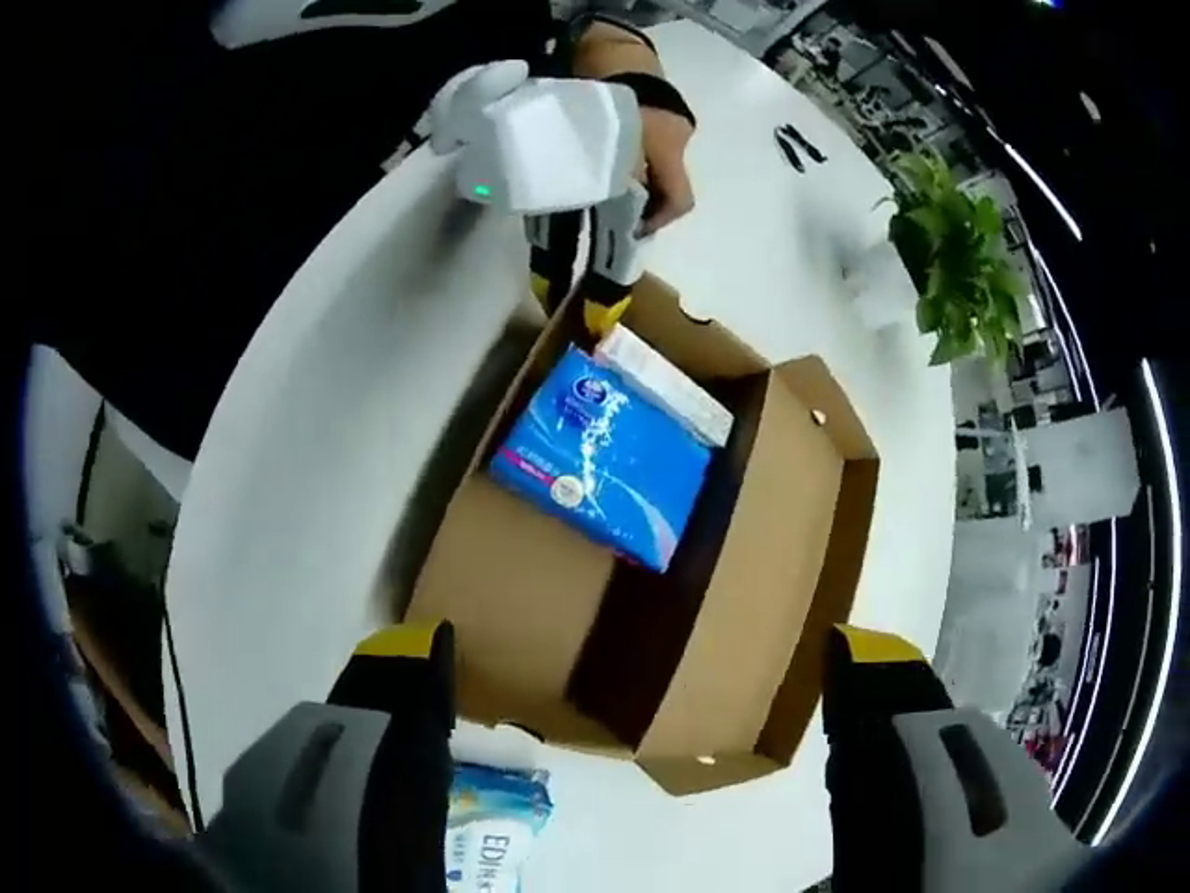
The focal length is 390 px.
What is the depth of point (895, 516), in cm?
51.8
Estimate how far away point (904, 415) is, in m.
0.587
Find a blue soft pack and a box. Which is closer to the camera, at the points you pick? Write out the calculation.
Blue soft pack: at (592, 454), depth ≈ 24.2 cm
Box: at (683, 670), depth ≈ 21.3 cm
Comparison: 21.3 < 24.2
Closer to the camera: box
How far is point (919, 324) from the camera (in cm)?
44.6
